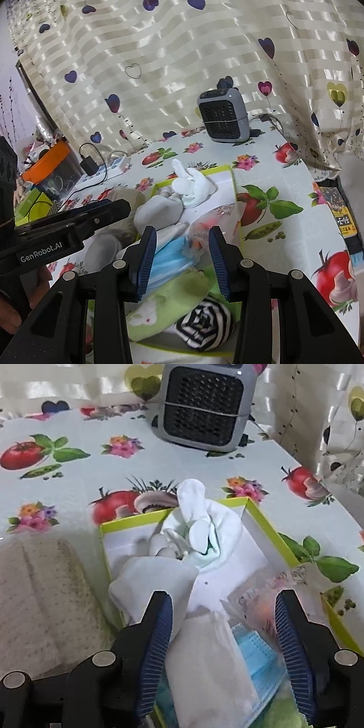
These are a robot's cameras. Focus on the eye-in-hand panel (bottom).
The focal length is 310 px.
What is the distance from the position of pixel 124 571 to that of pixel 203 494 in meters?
0.083

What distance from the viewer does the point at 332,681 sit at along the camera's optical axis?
70 millimetres

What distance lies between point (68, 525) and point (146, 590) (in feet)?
0.478

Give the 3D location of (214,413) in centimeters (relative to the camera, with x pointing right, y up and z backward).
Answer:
(3.8, 16.4, -36.0)

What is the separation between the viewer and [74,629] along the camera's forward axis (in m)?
0.172

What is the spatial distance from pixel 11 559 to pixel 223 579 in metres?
0.177

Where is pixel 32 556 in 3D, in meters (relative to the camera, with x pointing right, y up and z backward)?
(-0.102, -0.009, -0.193)

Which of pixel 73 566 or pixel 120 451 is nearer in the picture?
pixel 73 566

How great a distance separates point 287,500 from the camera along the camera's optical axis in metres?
0.364

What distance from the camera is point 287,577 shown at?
237mm

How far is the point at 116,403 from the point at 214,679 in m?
0.454

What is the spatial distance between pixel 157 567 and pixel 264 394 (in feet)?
1.556

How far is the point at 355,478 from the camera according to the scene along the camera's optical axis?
2.743 feet

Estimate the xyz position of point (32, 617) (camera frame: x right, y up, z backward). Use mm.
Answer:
(-89, -43, -165)

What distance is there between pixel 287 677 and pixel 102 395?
46.6 cm

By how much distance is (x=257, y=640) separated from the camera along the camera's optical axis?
0.657 feet

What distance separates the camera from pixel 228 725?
0.148 meters

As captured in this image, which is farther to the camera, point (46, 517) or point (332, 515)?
point (332, 515)

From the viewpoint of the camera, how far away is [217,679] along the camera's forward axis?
0.164m

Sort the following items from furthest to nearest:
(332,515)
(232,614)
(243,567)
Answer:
(332,515) → (243,567) → (232,614)

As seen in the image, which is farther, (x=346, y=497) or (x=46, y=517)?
(x=346, y=497)

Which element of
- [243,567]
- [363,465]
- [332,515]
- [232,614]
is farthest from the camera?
[363,465]

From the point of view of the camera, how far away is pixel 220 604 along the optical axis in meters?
0.259
